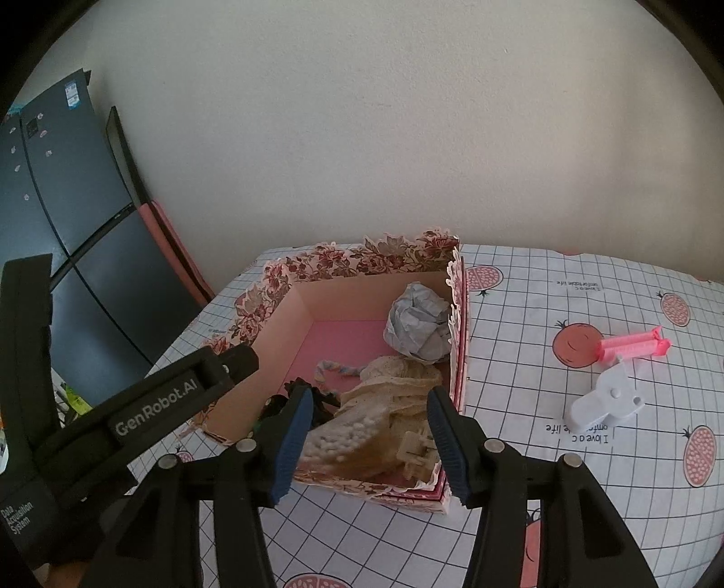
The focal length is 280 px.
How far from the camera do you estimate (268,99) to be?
420 millimetres

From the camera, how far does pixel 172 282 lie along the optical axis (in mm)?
1076

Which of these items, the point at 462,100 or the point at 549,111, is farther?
the point at 462,100

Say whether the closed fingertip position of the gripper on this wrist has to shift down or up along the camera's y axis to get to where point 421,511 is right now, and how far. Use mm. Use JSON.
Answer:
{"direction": "down", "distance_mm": 110}

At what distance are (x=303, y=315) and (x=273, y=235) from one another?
465 mm

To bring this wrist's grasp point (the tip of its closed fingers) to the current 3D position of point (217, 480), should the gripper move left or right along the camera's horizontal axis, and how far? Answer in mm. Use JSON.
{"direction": "left", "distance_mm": 39}

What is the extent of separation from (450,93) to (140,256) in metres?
1.261

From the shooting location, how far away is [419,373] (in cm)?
24.4

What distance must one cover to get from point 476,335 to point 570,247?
276mm

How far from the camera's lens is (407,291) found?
0.274 meters

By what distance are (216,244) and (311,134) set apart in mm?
652

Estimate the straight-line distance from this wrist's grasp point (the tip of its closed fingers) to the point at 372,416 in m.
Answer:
0.049

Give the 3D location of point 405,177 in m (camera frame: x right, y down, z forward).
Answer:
(0.069, -0.245, 0.440)

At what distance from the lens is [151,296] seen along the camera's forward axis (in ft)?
3.197

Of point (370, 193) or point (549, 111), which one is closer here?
point (549, 111)

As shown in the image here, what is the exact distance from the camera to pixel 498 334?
272mm

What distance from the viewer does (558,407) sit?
191 millimetres

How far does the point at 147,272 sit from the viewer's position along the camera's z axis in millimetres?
941

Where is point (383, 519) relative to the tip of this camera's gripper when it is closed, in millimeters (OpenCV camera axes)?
(13, 121, 46)

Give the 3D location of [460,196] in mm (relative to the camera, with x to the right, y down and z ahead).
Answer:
(159, -202, 417)

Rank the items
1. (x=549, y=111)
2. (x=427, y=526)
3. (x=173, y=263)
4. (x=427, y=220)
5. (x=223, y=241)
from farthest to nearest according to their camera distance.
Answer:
1. (x=173, y=263)
2. (x=223, y=241)
3. (x=427, y=220)
4. (x=549, y=111)
5. (x=427, y=526)

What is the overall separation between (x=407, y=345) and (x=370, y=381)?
0.046m

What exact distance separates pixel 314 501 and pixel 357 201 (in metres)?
0.508

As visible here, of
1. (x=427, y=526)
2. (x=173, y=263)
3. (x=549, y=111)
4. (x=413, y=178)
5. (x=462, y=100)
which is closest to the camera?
(x=427, y=526)

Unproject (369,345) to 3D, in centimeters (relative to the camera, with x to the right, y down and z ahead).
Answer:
(0.3, 3.1, 31.4)

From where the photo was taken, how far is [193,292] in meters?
1.198

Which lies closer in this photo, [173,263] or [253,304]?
[253,304]
